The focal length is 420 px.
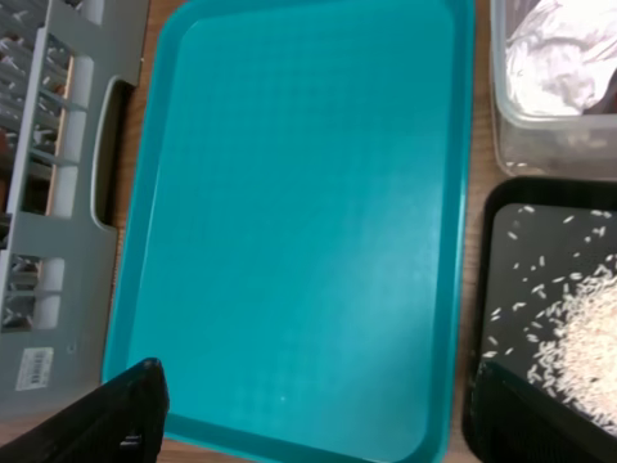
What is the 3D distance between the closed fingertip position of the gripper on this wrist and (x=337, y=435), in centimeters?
25.9

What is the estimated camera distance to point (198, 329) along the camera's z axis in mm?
374

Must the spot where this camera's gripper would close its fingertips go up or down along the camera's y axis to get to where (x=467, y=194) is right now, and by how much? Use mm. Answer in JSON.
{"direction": "up", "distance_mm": 62}

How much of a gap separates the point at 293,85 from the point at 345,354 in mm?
240

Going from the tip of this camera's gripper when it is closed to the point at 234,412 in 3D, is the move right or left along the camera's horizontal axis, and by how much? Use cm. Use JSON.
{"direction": "left", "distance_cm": 6.4}

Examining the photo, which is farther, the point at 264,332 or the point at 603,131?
the point at 264,332

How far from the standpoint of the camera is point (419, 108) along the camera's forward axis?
34.1 cm

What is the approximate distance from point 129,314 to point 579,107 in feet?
1.32

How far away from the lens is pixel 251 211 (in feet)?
1.23

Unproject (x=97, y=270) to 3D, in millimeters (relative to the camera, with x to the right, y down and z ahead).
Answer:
(-200, 37, 399)

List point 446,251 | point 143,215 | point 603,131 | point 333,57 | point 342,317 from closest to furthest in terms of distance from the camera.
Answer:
1. point 603,131
2. point 446,251
3. point 342,317
4. point 333,57
5. point 143,215

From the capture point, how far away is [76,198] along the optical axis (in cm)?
37.9

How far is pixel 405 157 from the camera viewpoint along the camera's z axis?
1.110 ft

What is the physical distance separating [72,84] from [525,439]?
0.43 m

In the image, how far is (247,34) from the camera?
0.41 metres

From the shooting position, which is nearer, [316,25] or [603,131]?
[603,131]

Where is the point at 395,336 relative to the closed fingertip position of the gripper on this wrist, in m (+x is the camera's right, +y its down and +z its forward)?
(0.065, 0.046, 0.225)

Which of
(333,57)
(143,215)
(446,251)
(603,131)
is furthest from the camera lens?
(143,215)

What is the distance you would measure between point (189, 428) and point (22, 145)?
270 millimetres

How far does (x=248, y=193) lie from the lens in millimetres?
379

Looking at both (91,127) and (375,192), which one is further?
(91,127)

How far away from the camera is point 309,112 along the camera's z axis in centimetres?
37.2

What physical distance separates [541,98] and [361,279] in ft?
0.59

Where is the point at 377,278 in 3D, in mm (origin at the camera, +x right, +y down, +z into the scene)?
(55, 37, 331)

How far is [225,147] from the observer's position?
0.39 m

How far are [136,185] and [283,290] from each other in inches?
7.07

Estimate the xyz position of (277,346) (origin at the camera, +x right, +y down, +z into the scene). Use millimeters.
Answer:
(-26, 96, 349)
